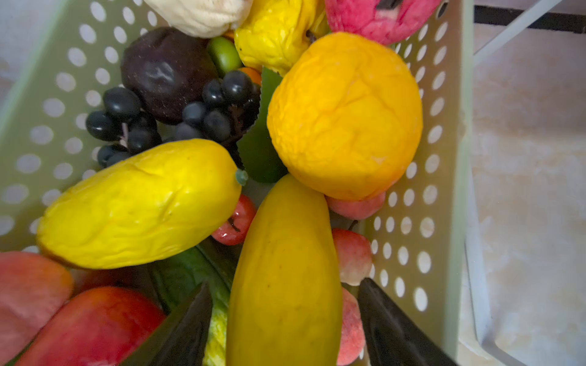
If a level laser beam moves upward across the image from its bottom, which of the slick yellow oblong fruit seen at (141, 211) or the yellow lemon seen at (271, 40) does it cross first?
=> the slick yellow oblong fruit
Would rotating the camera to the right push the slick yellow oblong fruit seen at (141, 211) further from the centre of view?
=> yes
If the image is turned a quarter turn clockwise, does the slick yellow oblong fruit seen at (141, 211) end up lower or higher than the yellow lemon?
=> higher
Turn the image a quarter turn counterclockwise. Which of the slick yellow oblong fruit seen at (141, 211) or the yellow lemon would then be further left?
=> the yellow lemon
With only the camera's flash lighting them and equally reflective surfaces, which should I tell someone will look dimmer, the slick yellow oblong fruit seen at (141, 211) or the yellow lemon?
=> the yellow lemon
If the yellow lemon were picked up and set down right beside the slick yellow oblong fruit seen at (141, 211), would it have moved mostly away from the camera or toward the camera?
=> toward the camera
